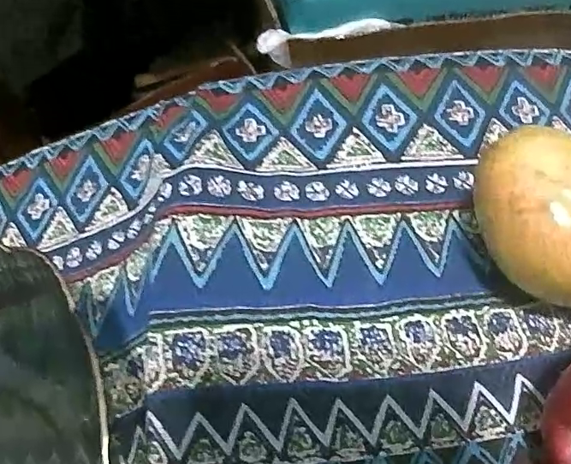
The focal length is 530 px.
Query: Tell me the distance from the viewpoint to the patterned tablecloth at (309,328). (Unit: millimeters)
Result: 201 millimetres.
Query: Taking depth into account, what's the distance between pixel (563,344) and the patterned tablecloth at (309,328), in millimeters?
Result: 106 millimetres.
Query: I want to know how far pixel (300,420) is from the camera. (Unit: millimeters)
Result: 179 millimetres.
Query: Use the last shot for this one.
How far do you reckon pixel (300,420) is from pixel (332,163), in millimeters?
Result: 127 millimetres.
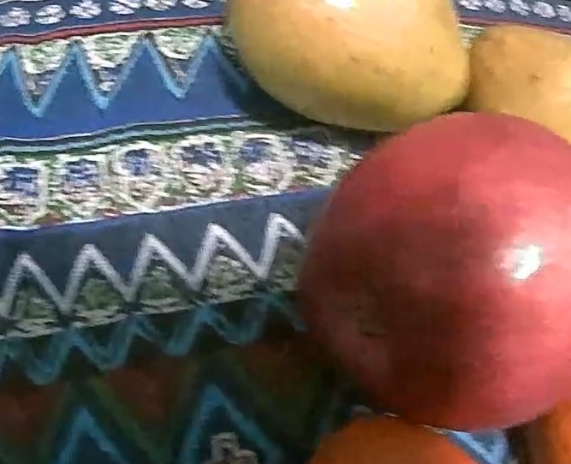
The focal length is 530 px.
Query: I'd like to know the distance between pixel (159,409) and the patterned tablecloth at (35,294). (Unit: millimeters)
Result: 46 millimetres.
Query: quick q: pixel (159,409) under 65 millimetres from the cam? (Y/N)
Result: N.
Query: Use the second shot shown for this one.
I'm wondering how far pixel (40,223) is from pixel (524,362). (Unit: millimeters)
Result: 126 millimetres.
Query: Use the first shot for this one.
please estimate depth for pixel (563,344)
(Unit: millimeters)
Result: 192 millimetres.
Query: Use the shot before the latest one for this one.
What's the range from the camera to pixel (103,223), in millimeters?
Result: 271 millimetres.
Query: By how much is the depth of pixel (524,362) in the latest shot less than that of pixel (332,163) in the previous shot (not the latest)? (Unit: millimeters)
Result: 172 millimetres.
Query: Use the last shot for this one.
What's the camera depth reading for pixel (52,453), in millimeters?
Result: 111 millimetres.
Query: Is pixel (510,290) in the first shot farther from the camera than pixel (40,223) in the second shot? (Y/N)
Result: Y.
